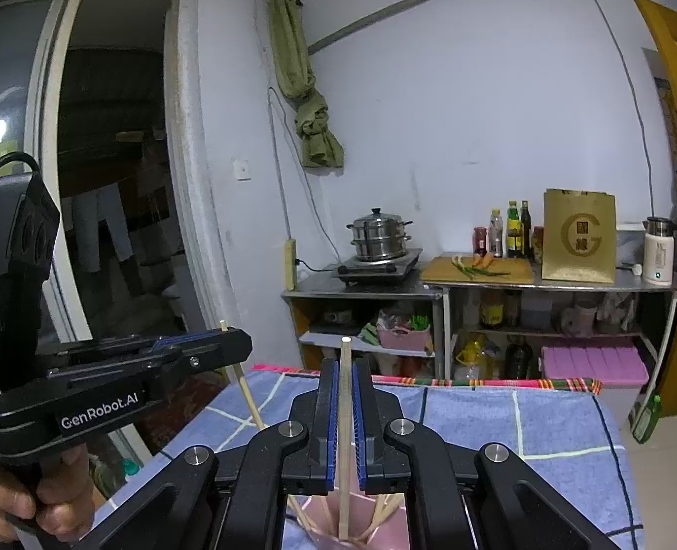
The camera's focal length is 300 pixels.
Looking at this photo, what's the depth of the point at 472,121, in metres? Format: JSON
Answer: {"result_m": 1.24}
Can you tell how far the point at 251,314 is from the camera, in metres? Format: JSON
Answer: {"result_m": 1.28}
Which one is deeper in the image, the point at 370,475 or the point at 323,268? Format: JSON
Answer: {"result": "point at 323,268"}
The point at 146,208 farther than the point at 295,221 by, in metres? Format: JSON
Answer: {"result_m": 1.11}
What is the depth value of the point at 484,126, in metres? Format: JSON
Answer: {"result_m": 1.22}
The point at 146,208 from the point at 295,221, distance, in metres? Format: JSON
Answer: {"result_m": 2.11}
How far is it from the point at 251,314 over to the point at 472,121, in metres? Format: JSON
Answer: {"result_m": 1.38}
